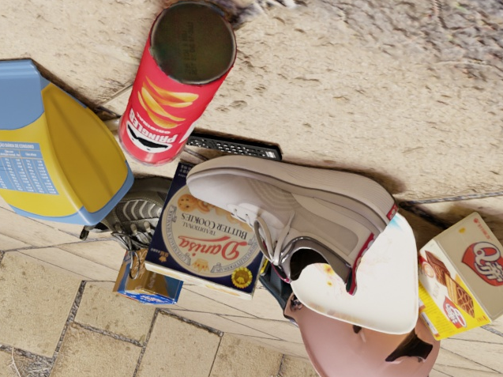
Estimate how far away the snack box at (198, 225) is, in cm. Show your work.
Edge pixels: (157, 223), (266, 262)
Real size across the view ≈ 14.9 cm
Size in pixels = sqrt((266 - 157)^2 + (262 - 223)^2) = 116 px
Focal length ≈ 720 px
Distance = focal length * real size / size in pixels = 720 * 14.9 / 116 = 92.5 cm
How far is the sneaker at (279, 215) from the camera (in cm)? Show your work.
Edge pixels: (186, 177), (394, 217)
Real size across the view ≈ 24.5 cm
Size in pixels = sqrt((394 - 186)^2 + (217 - 177)^2) = 212 px
Distance = focal length * real size / size in pixels = 720 * 24.5 / 212 = 83.2 cm
